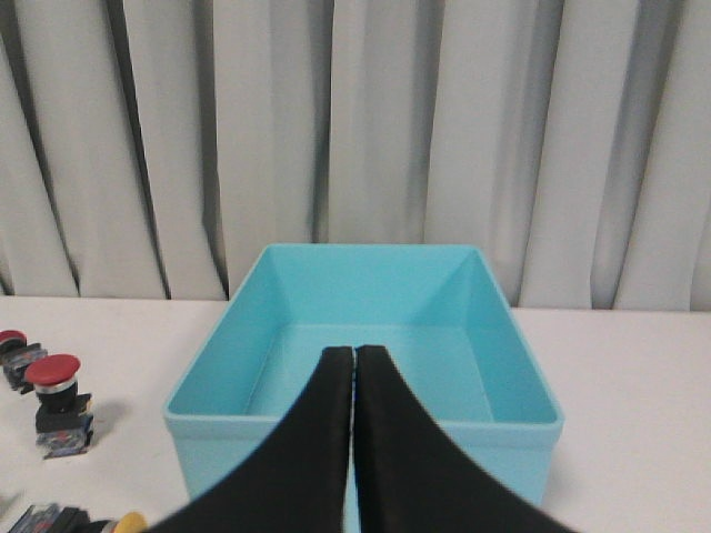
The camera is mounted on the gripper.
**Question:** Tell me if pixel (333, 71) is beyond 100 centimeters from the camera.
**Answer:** no

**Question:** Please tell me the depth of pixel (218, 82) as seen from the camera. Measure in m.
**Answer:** Looks like 0.575 meters.

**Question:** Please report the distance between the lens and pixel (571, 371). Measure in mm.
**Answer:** I'd say 543 millimeters.

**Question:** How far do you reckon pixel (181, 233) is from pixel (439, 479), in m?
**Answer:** It comes to 0.627 meters.

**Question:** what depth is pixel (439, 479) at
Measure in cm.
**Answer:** Looks like 6.7 centimeters.

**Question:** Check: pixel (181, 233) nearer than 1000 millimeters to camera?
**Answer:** yes

